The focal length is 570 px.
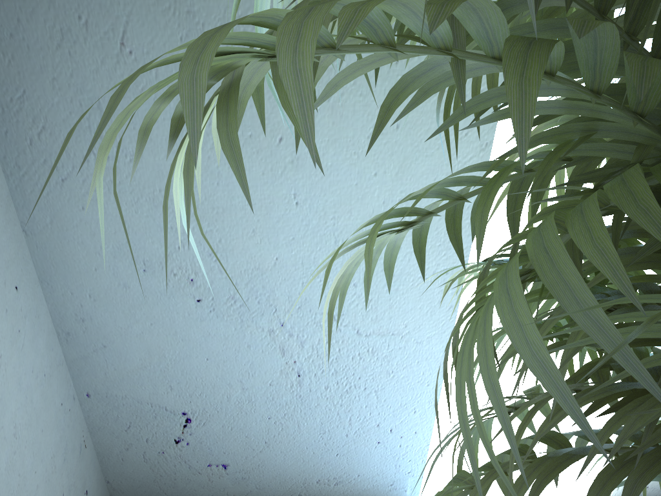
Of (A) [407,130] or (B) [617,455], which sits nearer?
(B) [617,455]

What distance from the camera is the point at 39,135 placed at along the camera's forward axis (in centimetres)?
126

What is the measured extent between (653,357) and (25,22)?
1260 mm

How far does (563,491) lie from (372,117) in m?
1.76

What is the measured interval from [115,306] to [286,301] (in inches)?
18.3

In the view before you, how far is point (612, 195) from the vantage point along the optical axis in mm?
214

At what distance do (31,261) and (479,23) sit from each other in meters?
1.49

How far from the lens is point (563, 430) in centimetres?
241

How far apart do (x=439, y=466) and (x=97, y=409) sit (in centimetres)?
139

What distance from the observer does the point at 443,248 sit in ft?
4.81

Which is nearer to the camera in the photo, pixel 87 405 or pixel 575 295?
pixel 575 295

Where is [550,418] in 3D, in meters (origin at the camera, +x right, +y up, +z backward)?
(0.13, -0.10, -0.35)

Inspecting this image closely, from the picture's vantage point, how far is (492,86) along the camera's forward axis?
530mm

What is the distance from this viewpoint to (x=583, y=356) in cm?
53

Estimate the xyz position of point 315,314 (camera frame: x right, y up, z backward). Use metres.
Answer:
(-0.04, -0.19, -1.59)

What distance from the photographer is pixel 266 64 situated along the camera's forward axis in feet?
0.87

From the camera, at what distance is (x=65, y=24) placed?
1.13 meters

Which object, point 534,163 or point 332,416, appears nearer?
point 534,163

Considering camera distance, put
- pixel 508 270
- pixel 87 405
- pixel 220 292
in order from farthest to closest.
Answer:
pixel 87 405, pixel 220 292, pixel 508 270

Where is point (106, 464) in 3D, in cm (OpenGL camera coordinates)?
(-76, -73, -195)

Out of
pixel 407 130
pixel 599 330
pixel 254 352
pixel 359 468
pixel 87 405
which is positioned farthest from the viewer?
pixel 359 468

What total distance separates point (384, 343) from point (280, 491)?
801 mm

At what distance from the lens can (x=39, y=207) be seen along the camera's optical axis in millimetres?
1369
